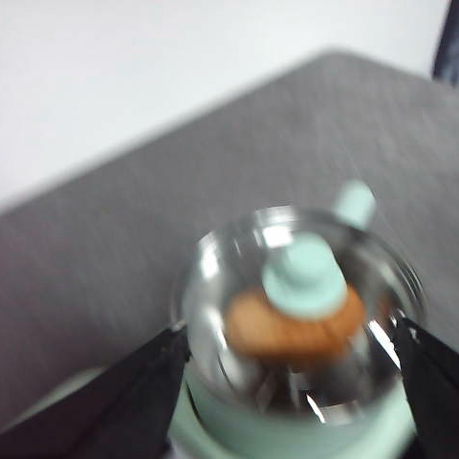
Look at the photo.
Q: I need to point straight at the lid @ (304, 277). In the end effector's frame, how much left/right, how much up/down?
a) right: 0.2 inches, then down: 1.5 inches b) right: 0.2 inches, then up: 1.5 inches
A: a
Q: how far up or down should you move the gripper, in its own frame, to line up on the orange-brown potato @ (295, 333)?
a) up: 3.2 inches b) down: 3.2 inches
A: b
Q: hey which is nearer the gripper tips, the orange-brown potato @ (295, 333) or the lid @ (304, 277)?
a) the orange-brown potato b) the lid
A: b
